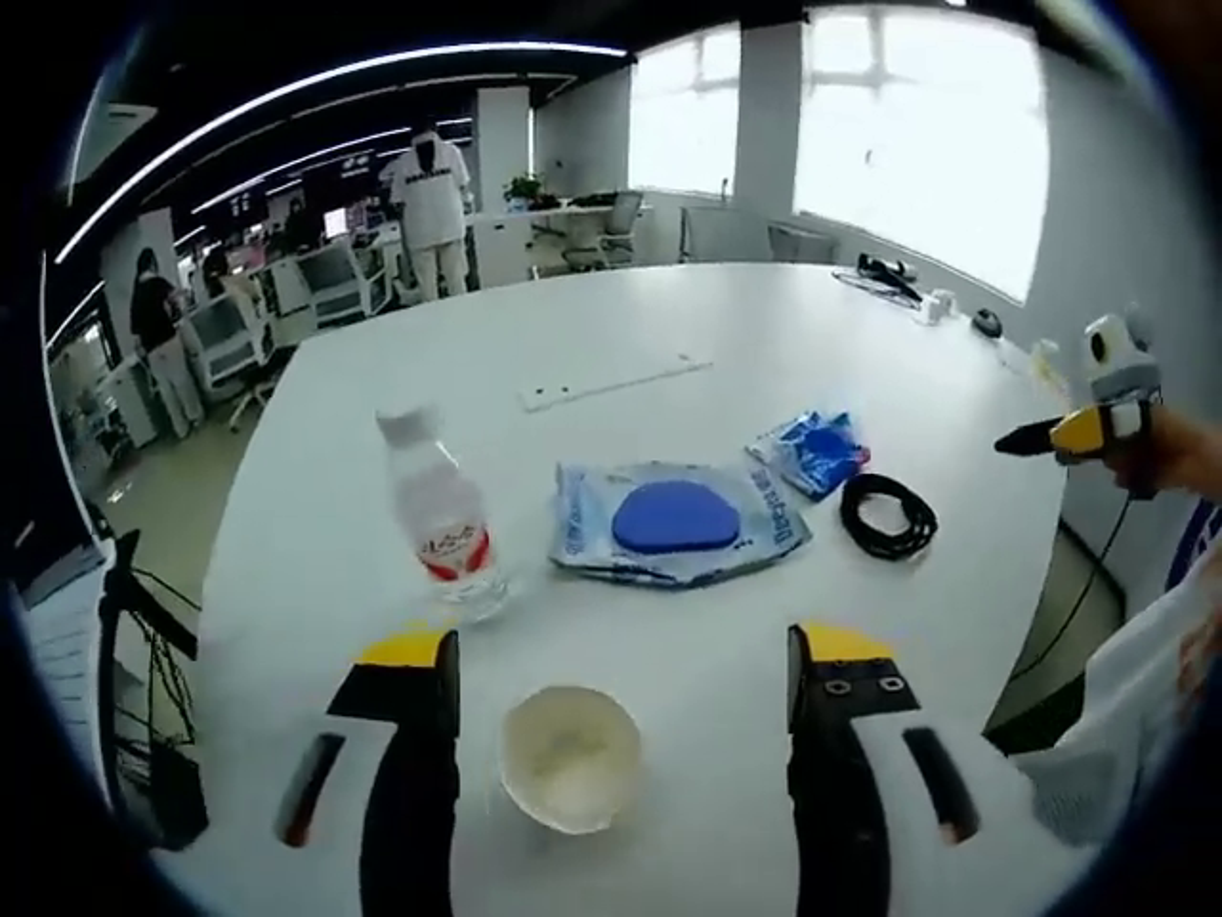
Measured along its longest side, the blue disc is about 0.108 meters.
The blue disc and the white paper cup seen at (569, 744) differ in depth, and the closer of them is the white paper cup.
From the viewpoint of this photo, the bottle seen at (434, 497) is 0.196 meters away.
